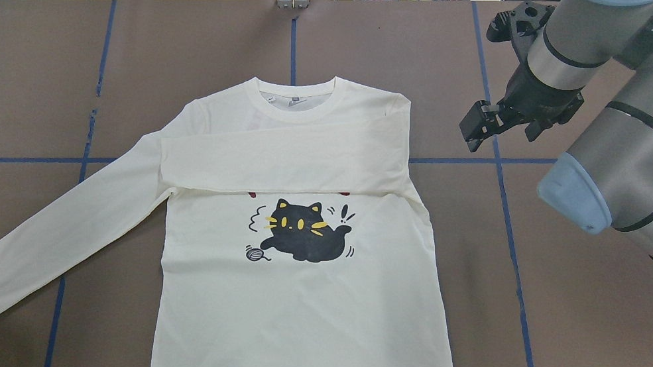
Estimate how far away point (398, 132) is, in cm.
89.3
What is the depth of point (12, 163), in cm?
89.2
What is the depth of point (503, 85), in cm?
97.2
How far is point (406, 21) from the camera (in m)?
1.025
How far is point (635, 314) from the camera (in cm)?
80.1
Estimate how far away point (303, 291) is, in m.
0.801
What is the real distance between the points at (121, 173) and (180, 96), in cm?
19.9
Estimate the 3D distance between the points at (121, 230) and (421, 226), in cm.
54.5
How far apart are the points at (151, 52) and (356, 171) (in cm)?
51.0
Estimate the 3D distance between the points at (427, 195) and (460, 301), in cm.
20.2
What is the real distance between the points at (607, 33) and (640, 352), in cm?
60.8
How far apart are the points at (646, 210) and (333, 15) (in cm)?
78.8
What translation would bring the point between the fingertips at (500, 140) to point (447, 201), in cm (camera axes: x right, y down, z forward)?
-2.4, 8.4, 18.0
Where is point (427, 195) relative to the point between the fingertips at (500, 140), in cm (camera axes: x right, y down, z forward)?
-6.0, 7.4, 18.3
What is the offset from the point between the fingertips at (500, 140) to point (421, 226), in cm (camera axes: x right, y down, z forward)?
-7.8, 13.1, 15.8
